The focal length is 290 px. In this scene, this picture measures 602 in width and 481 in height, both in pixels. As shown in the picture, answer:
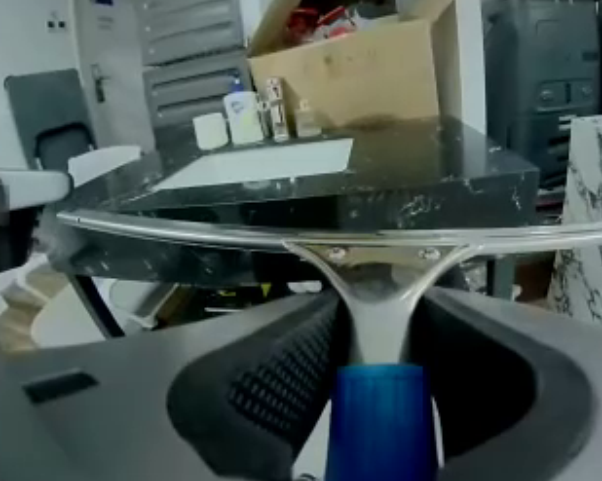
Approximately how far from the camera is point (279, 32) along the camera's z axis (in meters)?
0.935

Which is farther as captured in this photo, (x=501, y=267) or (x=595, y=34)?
(x=595, y=34)

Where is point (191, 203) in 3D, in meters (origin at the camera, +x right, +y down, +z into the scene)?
(-0.175, -0.053, 0.483)

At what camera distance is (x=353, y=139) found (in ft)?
2.278

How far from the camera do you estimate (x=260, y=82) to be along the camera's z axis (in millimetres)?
807

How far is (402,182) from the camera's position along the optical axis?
400 mm

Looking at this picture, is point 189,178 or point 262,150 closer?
point 189,178

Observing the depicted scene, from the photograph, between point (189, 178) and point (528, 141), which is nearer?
point (189, 178)

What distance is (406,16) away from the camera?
0.837m

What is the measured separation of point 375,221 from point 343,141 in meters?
0.358

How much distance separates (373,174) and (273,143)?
44.0 centimetres

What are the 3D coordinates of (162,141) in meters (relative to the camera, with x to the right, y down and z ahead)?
(-0.637, -0.405, 1.275)

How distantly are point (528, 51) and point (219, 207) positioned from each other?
1254 millimetres

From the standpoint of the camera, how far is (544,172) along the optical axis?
1.020 meters

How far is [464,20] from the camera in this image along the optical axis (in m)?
0.702

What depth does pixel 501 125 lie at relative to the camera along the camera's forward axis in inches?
41.25

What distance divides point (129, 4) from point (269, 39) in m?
2.017
